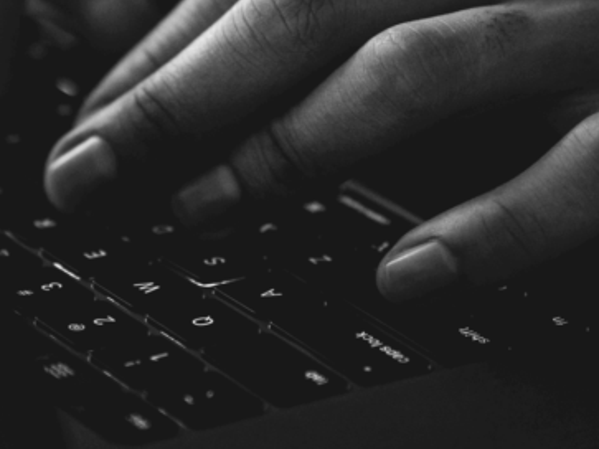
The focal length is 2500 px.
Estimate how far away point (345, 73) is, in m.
0.465
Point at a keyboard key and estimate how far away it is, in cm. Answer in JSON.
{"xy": [360, 350], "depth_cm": 41.8}
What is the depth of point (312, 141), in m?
0.462
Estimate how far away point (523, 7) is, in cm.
47.8
